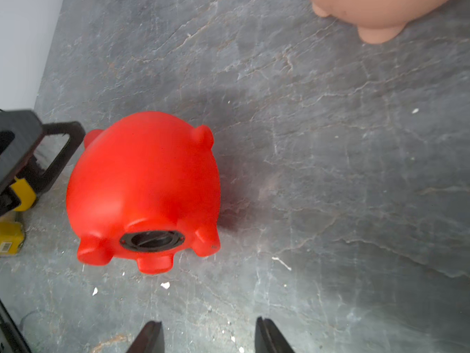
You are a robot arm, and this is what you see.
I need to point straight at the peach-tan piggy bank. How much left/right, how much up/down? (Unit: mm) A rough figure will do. right 85, then up 115
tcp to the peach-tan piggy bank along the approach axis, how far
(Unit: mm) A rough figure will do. 91
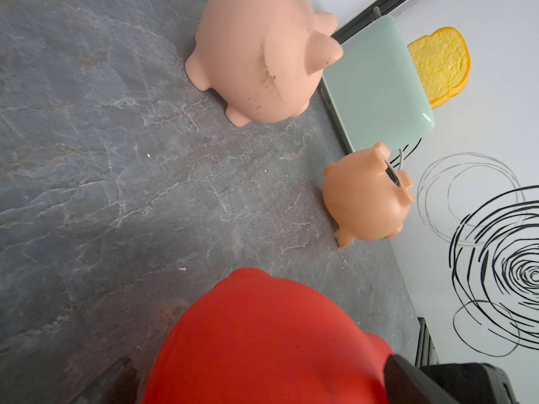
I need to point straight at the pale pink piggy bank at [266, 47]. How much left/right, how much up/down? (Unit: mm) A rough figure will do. right 7, then up 100
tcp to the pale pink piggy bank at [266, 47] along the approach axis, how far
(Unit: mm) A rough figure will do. 163
